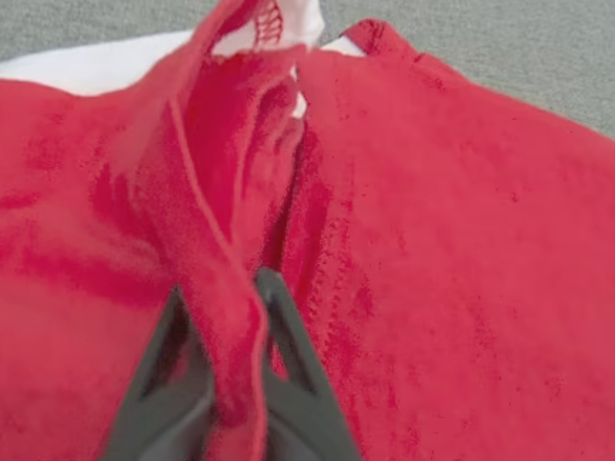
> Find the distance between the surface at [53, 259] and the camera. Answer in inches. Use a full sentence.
Judging by eye, the surface at [53, 259] is 5.1 in from the camera.
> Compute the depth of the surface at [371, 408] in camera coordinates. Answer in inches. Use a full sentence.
The surface at [371, 408] has a depth from the camera of 6.0 in.
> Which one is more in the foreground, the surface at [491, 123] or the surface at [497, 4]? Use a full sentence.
For the surface at [491, 123] versus the surface at [497, 4], closer to the camera is the surface at [491, 123].
